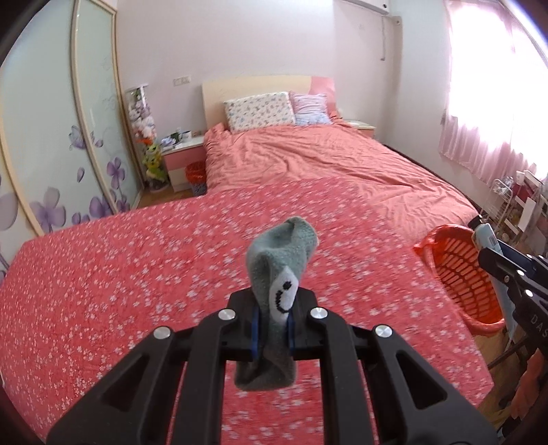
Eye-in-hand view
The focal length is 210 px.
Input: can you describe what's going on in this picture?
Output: it's a bright bedroom with a bed against the far wall and a red patterned cloth spread out in front. black gripper arms reach in from the bottom and the right, near some soft fabric items. there's an orange basket on the right and a wardrobe with purple flowers on the left.
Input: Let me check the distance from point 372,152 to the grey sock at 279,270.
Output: The estimated distance from the grey sock at 279,270 to point 372,152 is 1559 mm.
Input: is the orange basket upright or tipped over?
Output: it's tipped, with its open side facing the red cloth.
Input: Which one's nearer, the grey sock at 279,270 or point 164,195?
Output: In the comparison between the grey sock at 279,270 and point 164,195, the closer to the camera is the grey sock at 279,270.
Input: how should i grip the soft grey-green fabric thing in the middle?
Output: pinch it gently, don't tug
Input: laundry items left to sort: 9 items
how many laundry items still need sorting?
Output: there are 9 items left to sort.
